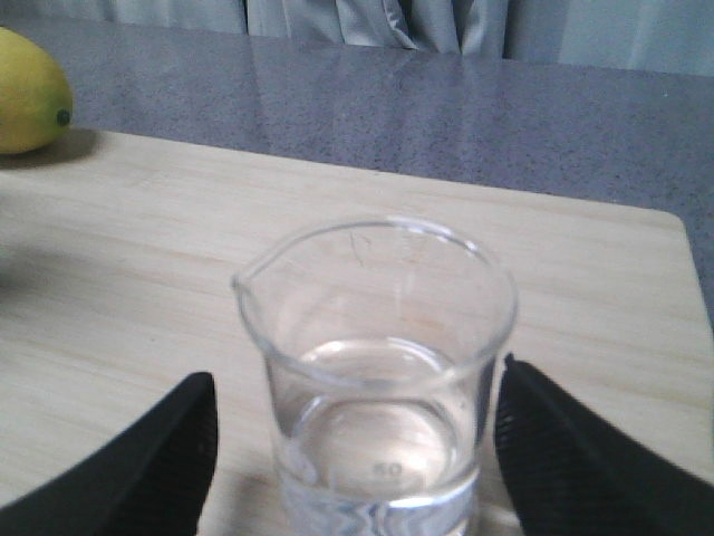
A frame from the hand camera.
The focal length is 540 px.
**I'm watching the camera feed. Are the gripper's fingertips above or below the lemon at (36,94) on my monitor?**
Below.

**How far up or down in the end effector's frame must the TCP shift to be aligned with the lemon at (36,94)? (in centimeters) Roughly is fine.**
Up 5 centimeters.

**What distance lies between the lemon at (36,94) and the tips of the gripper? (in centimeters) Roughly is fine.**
25 centimeters.

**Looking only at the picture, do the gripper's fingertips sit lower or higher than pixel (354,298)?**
Lower.

